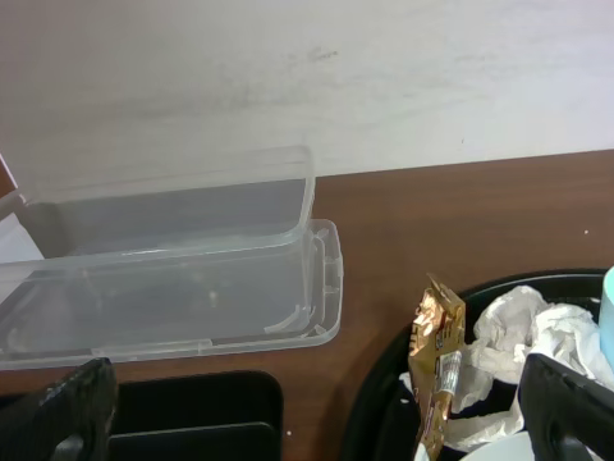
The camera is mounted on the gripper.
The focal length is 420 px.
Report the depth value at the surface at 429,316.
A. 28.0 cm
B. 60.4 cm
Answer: A
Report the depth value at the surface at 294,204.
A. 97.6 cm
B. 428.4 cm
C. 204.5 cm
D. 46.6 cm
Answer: D
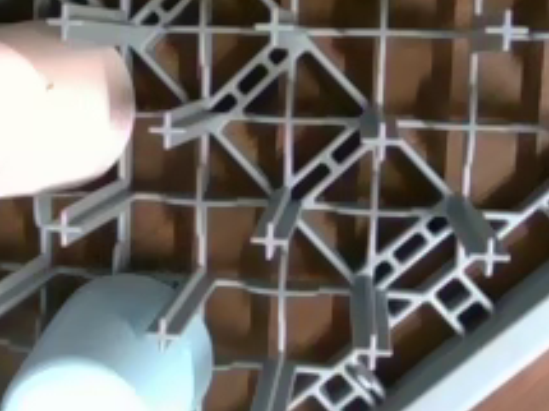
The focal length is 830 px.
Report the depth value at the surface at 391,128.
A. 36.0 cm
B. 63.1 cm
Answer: A
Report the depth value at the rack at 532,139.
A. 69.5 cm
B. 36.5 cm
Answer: B
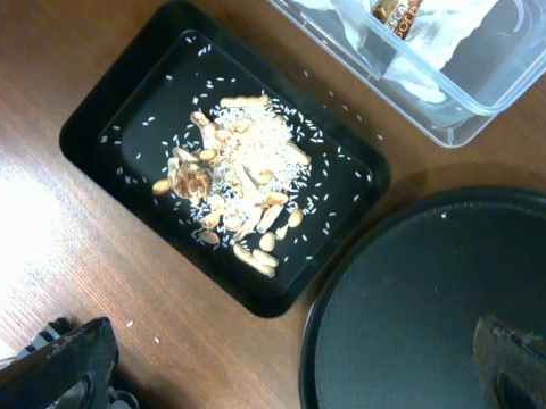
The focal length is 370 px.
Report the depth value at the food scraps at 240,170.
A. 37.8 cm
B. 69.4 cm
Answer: A
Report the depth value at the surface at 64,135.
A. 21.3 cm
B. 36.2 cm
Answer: B
